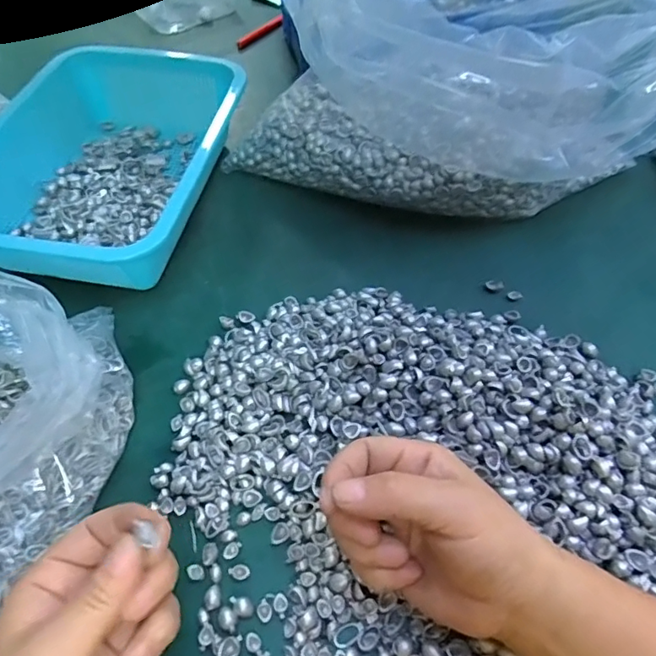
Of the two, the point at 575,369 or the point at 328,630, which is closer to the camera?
the point at 328,630

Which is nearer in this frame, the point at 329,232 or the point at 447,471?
the point at 447,471

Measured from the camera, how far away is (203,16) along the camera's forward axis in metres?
0.680

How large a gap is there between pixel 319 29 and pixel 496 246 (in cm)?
22.5

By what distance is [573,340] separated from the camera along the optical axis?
1.262 feet

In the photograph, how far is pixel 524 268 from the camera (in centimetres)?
42.7

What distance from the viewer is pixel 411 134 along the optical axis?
432 mm

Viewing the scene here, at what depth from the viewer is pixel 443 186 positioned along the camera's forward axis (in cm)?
41.2

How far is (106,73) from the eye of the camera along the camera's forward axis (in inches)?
19.71

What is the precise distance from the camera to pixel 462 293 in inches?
16.43

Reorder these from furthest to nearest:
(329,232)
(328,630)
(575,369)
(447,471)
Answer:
1. (329,232)
2. (575,369)
3. (328,630)
4. (447,471)

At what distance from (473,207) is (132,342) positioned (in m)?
0.297

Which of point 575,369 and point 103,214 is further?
point 103,214

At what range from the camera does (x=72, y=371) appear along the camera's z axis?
28.3 cm

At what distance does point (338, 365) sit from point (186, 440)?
0.369 ft

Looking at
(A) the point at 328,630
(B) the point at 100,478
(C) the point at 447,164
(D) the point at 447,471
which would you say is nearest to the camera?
(D) the point at 447,471

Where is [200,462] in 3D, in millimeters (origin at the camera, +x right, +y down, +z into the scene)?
(-81, 85, 328)

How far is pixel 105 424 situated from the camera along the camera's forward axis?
0.329m

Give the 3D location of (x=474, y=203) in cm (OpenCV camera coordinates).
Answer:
(12.1, -10.5, 43.3)

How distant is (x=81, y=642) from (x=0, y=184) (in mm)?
384

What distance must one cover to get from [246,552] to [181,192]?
0.830 feet

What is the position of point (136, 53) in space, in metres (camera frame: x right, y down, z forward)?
(-0.185, -0.265, 0.487)

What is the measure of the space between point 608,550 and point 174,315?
1.066 ft
